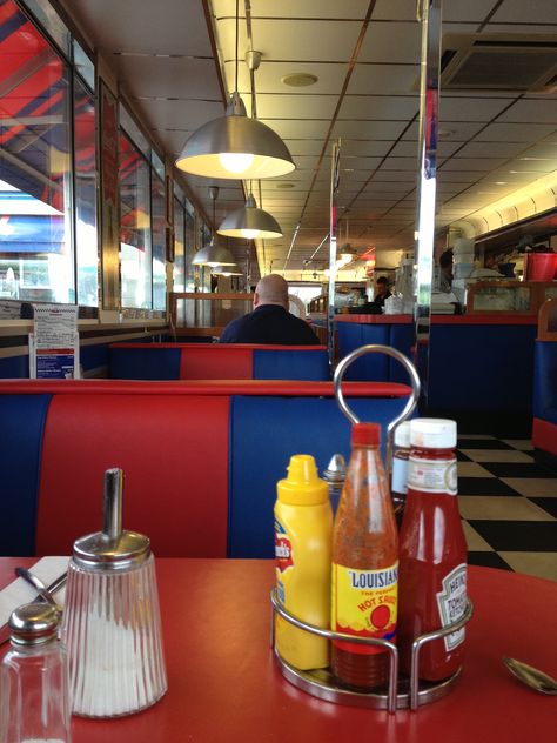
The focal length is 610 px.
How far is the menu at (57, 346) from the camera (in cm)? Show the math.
Edge pixels: (54, 304), (54, 379)
Actual size ≈ 33.6 cm
Size in pixels = 379 - 304 = 75 px
Depth = focal length * actual size / size in pixels = 610 * 33.6 / 75 = 273.3 cm
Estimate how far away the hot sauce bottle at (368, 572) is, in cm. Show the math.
Edge pixels: (365, 422), (363, 689)
Actual size ≈ 25.6 cm
Size in pixels = sqrt((365 - 363)^2 + (689 - 422)^2) = 267 px
Depth = focal length * actual size / size in pixels = 610 * 25.6 / 267 = 58.5 cm
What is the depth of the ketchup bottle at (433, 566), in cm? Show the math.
Edge pixels: (433, 418), (433, 683)
Actual size ≈ 26.2 cm
Size in pixels = 683 - 418 = 265 px
Depth = focal length * actual size / size in pixels = 610 * 26.2 / 265 = 60.3 cm
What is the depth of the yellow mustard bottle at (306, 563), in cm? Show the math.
Edge pixels: (303, 454), (302, 671)
Actual size ≈ 22.0 cm
Size in pixels = sqrt((303 - 302)^2 + (671 - 454)^2) = 217 px
Depth = focal length * actual size / size in pixels = 610 * 22.0 / 217 = 61.8 cm
